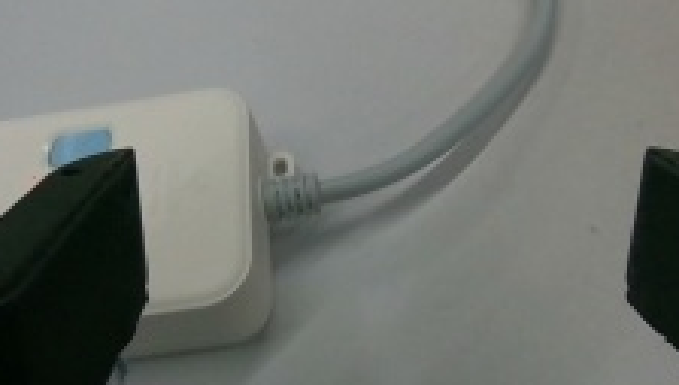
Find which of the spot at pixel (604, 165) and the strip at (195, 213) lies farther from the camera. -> the spot at pixel (604, 165)
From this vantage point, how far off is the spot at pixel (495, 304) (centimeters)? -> 18.3 centimeters
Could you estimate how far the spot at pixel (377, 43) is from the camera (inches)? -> 9.5 inches
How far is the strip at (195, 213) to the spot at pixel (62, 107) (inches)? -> 4.0 inches
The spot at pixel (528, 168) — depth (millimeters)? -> 205 millimeters
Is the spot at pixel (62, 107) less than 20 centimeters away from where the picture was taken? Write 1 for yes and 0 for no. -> 0
